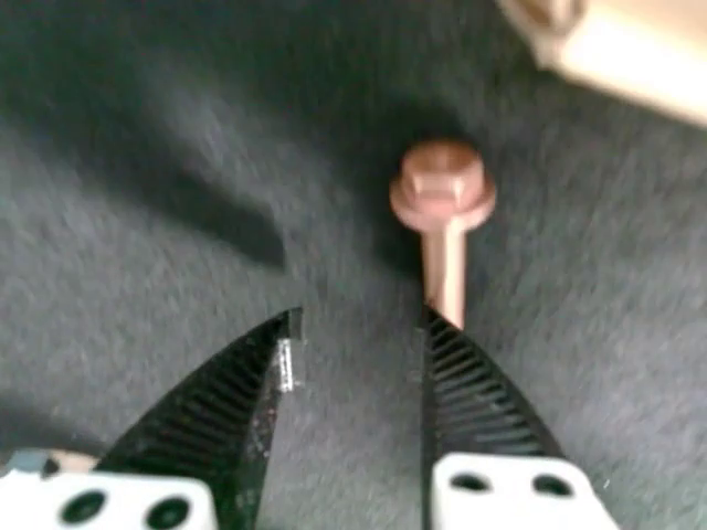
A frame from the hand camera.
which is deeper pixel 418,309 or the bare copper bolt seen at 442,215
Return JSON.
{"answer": "pixel 418,309"}
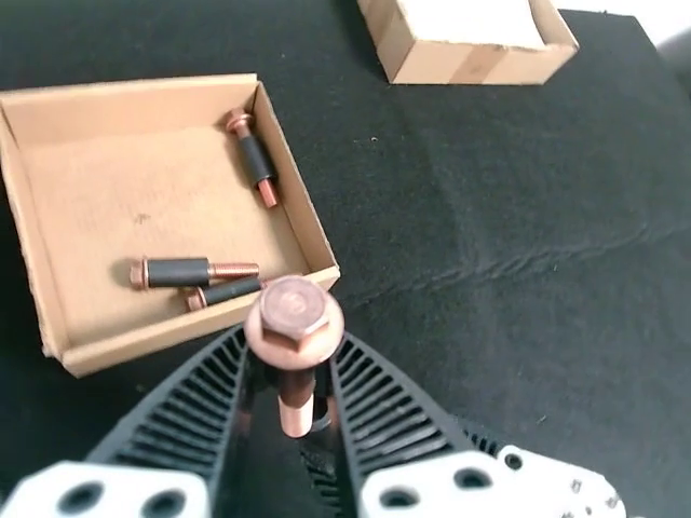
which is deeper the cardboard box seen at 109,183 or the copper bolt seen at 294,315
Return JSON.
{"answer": "cardboard box"}
